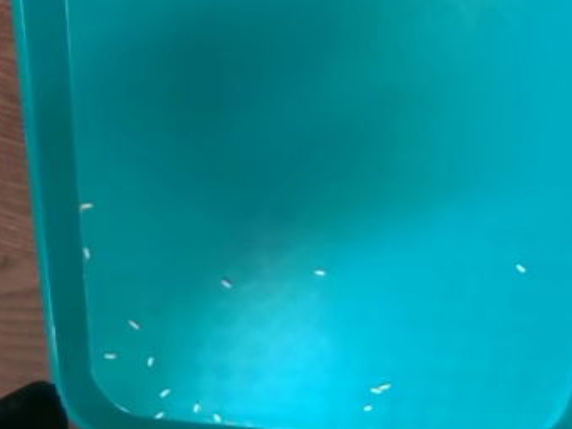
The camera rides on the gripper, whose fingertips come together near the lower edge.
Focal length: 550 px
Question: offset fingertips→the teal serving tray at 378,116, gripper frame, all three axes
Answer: 0.024 m right, 0.006 m up and 0.172 m forward to get there.

